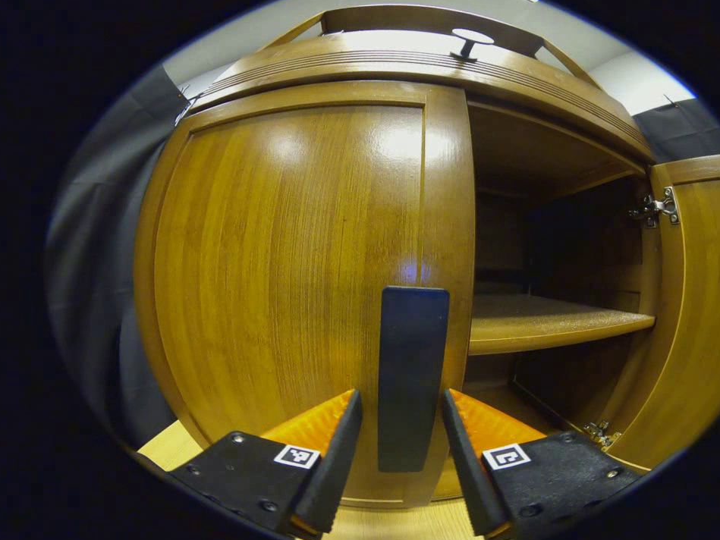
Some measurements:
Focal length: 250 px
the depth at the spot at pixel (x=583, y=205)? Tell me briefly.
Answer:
Roughly 0.261 metres.
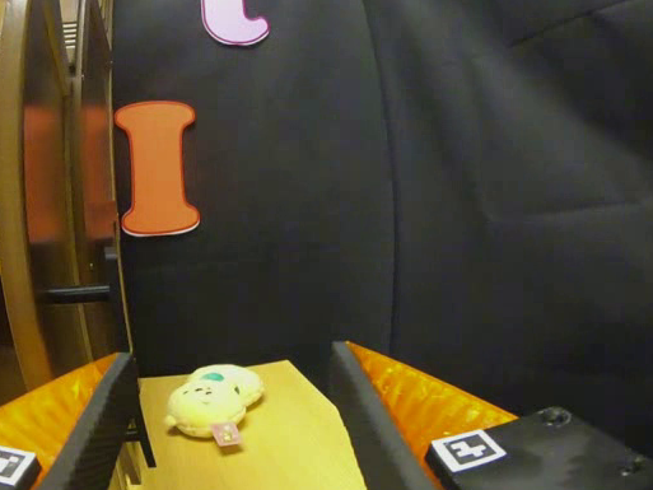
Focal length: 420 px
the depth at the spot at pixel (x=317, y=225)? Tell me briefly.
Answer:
Roughly 0.928 metres.
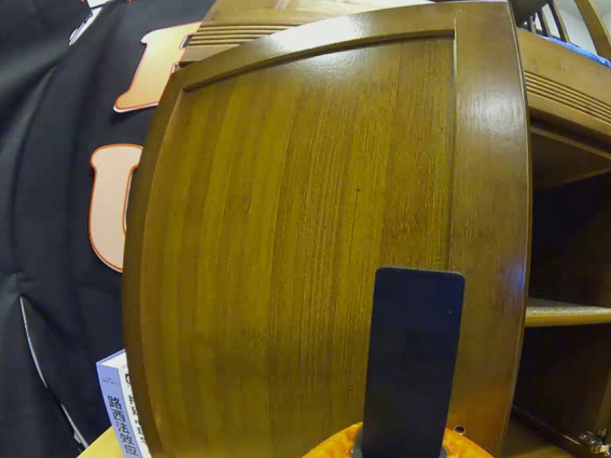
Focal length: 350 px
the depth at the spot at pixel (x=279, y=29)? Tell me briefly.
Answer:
Roughly 0.284 metres.
